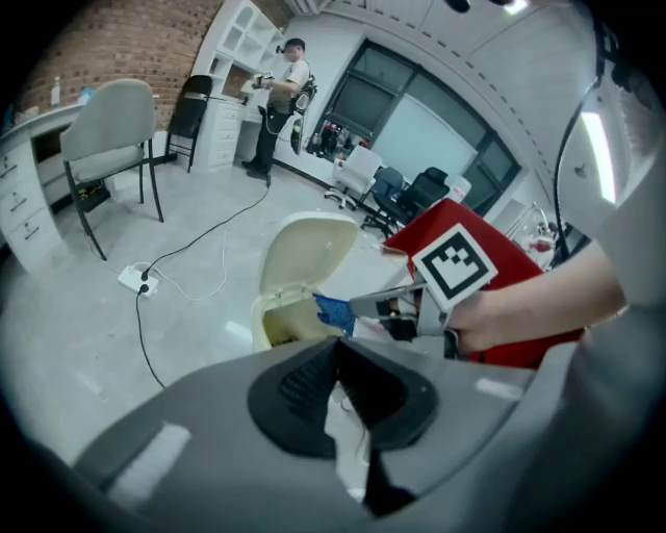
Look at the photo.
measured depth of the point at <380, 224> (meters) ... 2.01
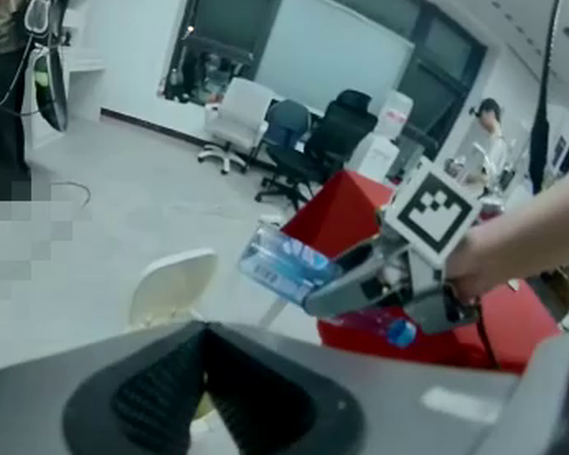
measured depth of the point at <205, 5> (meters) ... 2.01
